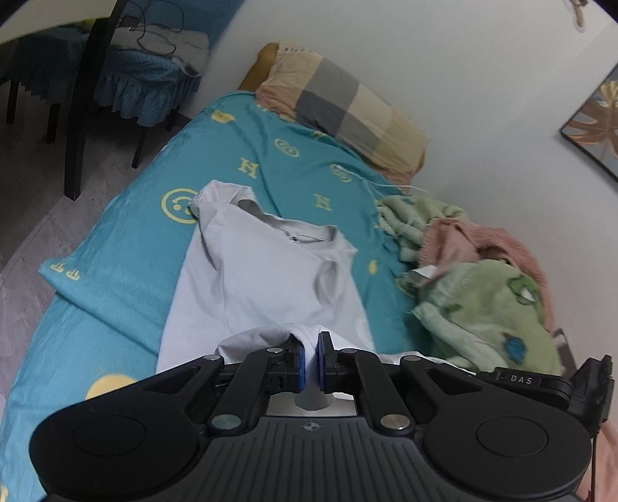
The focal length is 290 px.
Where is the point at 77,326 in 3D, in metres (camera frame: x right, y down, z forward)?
(-0.248, 0.060, 0.226)

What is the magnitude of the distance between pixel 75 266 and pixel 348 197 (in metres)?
0.650

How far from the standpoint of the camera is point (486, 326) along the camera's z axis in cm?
47.2

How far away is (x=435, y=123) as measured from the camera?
3.780 feet

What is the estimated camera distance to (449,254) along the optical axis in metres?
0.657

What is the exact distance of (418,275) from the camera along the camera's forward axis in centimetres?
63.8

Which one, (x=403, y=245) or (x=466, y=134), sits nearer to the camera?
(x=403, y=245)

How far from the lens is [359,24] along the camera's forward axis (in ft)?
2.771

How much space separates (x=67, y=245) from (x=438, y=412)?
2.982 feet

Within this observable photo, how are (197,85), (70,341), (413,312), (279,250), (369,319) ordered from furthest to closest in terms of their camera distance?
1. (197,85)
2. (413,312)
3. (369,319)
4. (279,250)
5. (70,341)

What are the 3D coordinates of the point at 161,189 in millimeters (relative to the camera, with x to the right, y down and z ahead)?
(-240, -129, 403)

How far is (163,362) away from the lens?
0.249 m

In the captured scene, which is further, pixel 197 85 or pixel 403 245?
pixel 197 85

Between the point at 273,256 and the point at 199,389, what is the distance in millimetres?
334

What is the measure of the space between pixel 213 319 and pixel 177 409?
9.98 inches

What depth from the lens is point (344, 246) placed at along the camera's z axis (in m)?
0.550

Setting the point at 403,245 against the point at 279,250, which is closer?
the point at 279,250

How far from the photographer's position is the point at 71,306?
23.5 centimetres

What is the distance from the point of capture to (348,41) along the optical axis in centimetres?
90.5

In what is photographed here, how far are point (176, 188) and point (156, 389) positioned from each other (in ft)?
1.384

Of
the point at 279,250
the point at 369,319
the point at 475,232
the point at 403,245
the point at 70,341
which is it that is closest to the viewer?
the point at 70,341

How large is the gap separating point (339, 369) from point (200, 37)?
125.1cm

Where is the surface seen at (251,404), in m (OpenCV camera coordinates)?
(-0.016, 0.034, 0.067)
